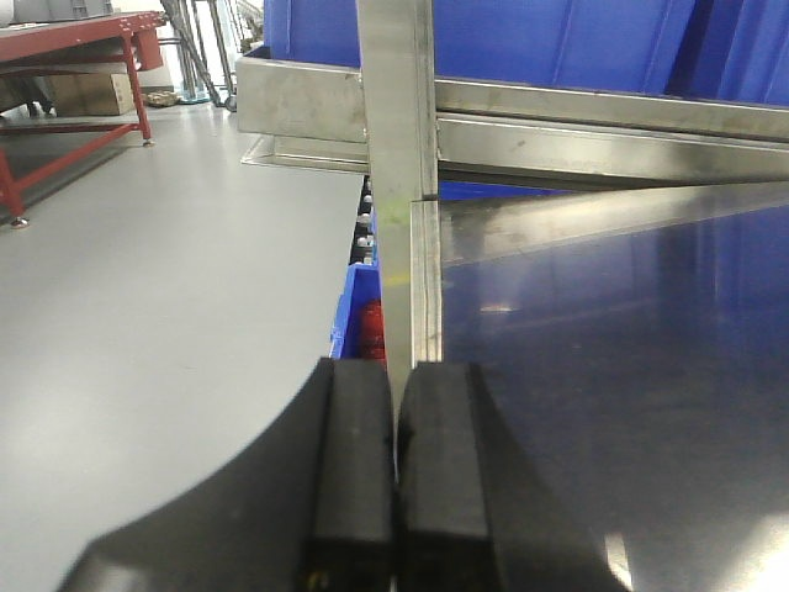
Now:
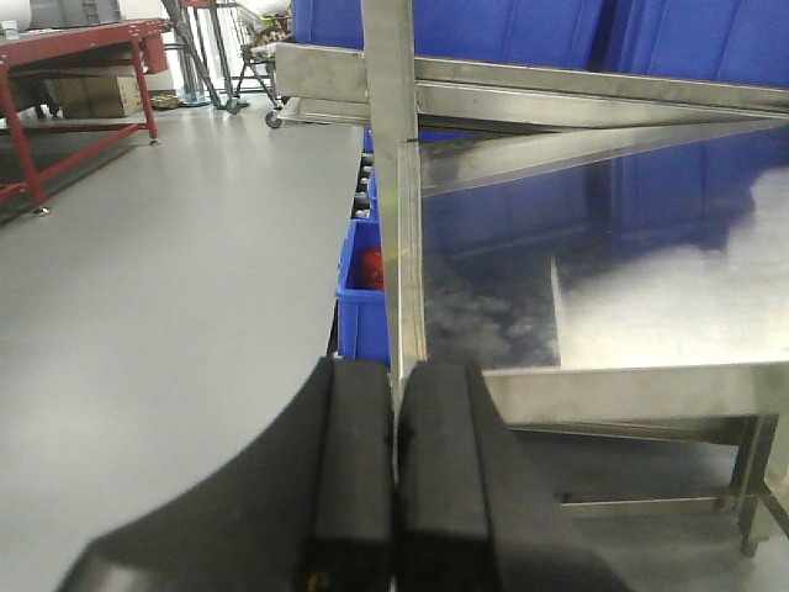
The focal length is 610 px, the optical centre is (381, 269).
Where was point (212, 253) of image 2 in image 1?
[200, 277]
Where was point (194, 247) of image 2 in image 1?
[180, 269]
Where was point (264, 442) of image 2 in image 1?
on the gripper
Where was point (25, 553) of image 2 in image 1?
out of view
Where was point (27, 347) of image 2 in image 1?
out of view
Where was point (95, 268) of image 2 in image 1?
[69, 294]
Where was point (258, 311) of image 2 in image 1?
[247, 352]
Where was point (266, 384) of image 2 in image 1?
hidden
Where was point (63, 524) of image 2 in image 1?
out of view
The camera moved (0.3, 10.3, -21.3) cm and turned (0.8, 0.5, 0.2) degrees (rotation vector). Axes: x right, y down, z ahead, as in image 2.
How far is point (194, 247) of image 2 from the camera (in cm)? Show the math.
In image 1: (180, 269)
Lens distortion: small
With the camera's turn undone = (180, 269) rotated by (-0.8, -0.5, -0.2) degrees = (174, 278)
Disparity in y = 278 − 247 = 31 px
Pixels from centre = 278 − 269 = 9 px
Depth = (focal length × move down − pixels from centre × move ahead) / disparity = (610 × 10.3 − 9 × (-21.3)) / 31 = (6283 − (-191.7)) / 31 = 6474.7 / 31 = 208.9 cm
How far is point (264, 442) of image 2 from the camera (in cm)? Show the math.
In image 1: it moves with the camera, so can't triangulate
Depth ≈ 8.7 cm
